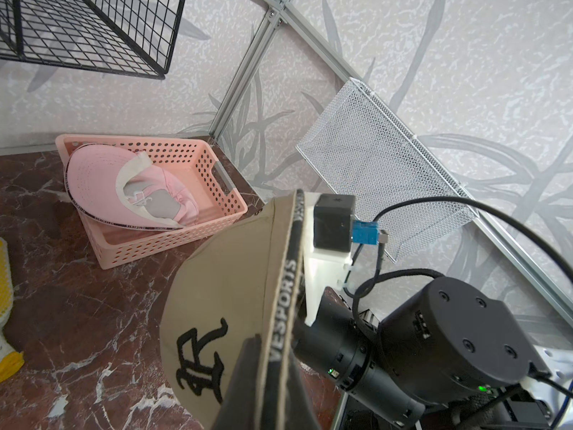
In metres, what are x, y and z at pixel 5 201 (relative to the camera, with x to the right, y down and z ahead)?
(-0.427, -0.020, 0.329)

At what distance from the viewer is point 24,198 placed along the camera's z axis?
13.63 inches

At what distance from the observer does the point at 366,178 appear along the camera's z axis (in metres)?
0.64

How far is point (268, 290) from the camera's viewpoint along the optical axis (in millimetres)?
79

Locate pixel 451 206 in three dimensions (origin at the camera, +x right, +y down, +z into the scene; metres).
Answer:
(0.351, -0.016, 0.553)

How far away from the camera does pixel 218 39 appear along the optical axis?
568 mm

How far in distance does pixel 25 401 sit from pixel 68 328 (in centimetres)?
7.6

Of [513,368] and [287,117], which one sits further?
[287,117]

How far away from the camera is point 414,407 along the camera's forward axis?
0.609 ft

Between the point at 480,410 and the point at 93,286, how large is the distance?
464mm

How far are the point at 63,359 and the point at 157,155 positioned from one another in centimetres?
37.8

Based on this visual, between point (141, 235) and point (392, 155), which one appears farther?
point (392, 155)

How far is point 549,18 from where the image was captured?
450 millimetres

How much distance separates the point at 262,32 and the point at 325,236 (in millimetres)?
669

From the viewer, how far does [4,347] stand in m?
0.24

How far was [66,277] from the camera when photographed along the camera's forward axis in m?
0.33

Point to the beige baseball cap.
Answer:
[217,283]

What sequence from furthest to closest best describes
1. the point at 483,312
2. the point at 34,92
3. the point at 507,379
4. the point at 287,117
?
the point at 287,117 → the point at 34,92 → the point at 483,312 → the point at 507,379
